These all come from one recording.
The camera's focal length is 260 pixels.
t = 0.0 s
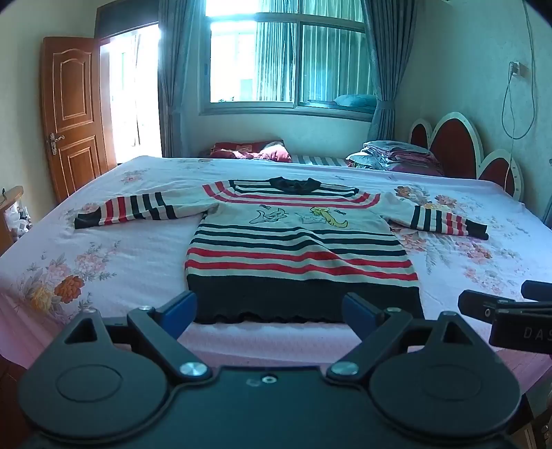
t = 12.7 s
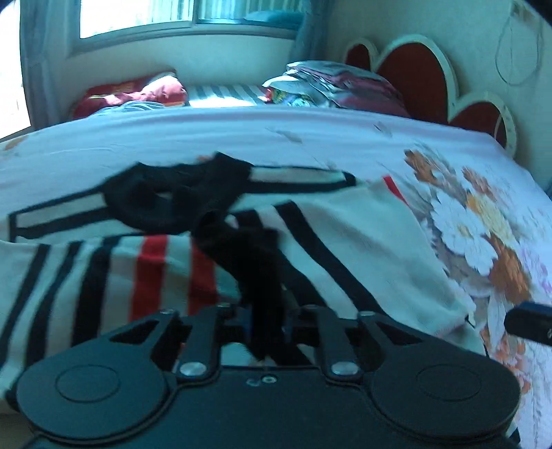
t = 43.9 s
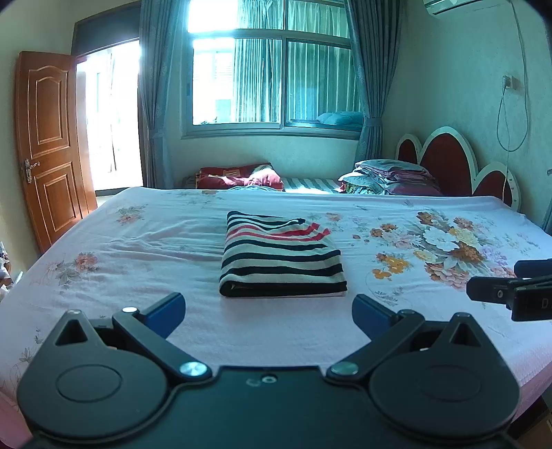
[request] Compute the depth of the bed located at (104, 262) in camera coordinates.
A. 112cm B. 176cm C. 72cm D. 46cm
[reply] D. 46cm
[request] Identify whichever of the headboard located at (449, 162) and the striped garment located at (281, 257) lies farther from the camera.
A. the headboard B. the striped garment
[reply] A. the headboard
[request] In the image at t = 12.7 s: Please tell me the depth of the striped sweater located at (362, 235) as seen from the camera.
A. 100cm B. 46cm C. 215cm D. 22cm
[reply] D. 22cm
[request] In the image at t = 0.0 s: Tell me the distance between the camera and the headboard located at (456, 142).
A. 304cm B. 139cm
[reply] B. 139cm
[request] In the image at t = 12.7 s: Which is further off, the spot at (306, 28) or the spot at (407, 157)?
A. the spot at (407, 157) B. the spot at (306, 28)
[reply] B. the spot at (306, 28)
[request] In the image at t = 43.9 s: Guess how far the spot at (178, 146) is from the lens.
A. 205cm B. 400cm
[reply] A. 205cm
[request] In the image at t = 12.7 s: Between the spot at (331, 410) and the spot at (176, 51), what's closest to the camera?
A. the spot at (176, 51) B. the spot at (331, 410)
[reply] B. the spot at (331, 410)
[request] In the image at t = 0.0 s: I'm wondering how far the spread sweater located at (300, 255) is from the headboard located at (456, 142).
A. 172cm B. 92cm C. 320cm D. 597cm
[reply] A. 172cm
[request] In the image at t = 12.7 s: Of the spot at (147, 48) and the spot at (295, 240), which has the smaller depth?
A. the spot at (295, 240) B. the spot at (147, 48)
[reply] A. the spot at (295, 240)
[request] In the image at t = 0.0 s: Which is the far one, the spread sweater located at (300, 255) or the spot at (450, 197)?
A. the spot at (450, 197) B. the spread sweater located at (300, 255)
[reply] A. the spot at (450, 197)
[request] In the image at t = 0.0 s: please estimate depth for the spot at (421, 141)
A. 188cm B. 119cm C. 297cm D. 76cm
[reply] A. 188cm
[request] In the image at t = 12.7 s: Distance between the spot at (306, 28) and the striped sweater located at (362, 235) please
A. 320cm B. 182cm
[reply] B. 182cm
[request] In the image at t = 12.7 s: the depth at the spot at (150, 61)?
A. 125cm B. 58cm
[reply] A. 125cm
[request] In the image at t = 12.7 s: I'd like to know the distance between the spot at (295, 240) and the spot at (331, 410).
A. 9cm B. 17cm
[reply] B. 17cm
